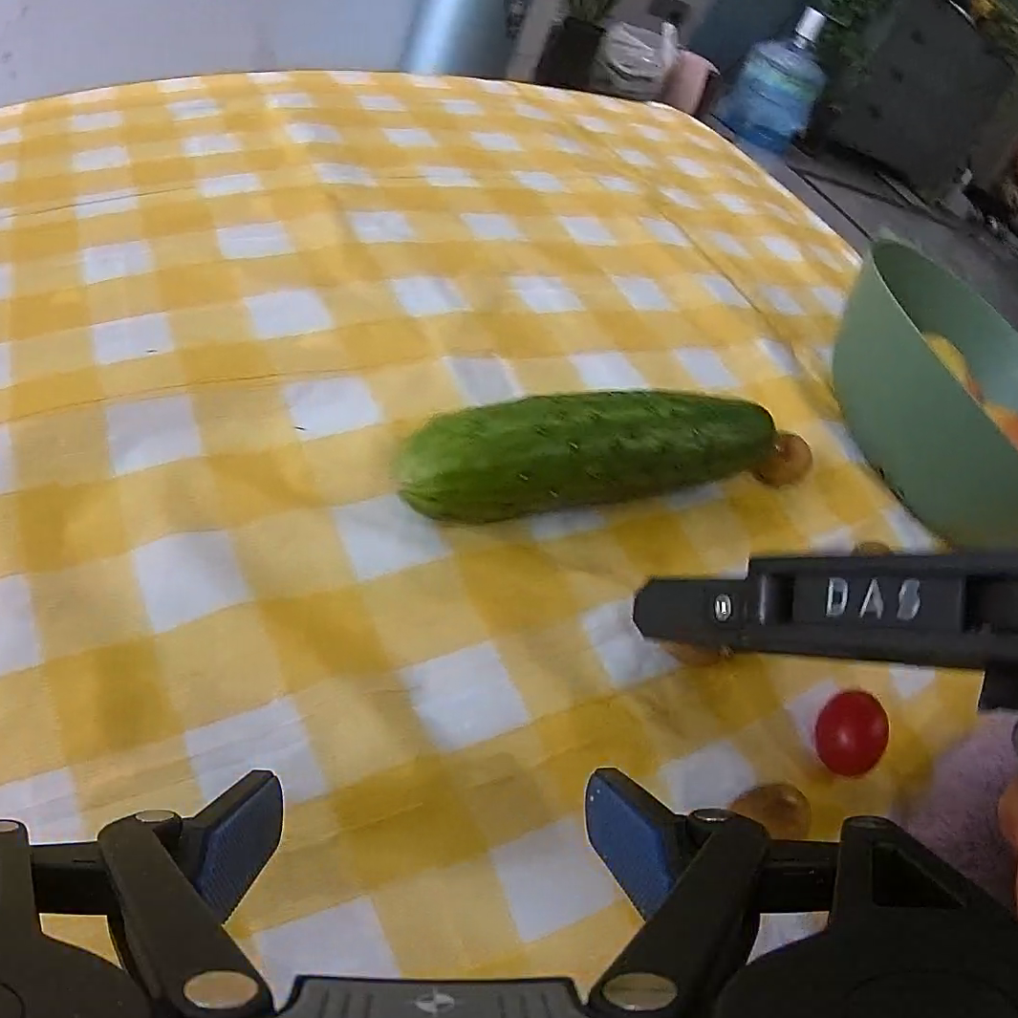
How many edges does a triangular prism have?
A triangular prism has nine edges.
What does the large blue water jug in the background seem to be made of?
It seems to be made of clear, blue-tinted plastic.
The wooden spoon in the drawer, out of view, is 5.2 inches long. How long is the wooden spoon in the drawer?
5.2 inches
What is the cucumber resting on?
The cucumber is resting on a yellow and white checked tablecloth.
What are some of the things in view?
A cucumber, a green bowl, a small red tomato, small brown round items, a checked tablecloth, a water jug and gripper jaws.
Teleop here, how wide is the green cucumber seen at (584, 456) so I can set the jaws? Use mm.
38mm
